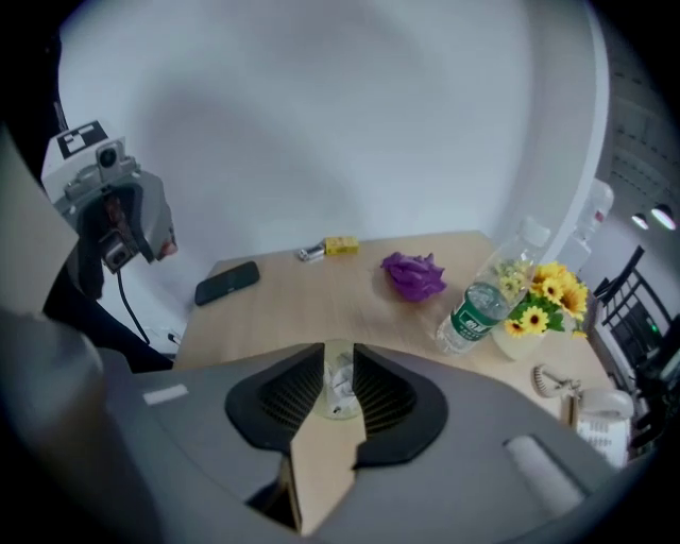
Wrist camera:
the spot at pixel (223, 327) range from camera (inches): 10.6
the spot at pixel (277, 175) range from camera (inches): 13.3
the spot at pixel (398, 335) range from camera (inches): 10.3
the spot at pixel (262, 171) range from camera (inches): 12.7
